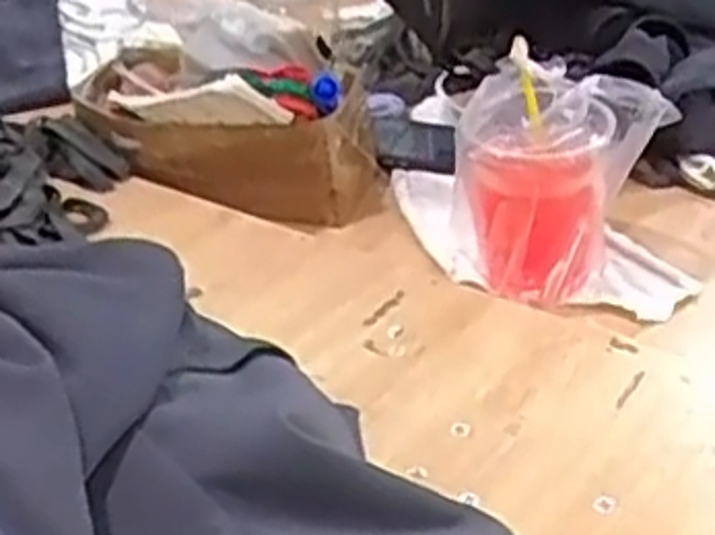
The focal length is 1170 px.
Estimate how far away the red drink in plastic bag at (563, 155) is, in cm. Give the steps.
Edge pixels: (599, 76), (504, 297)
Actual span ~ 18.4 cm
Apparent span = sqrt((599 - 504)**2 + (297 - 76)**2) = 241 px
Distance = focal length * actual span / apparent span = 1170 * 18.4 / 241 = 89.3 cm
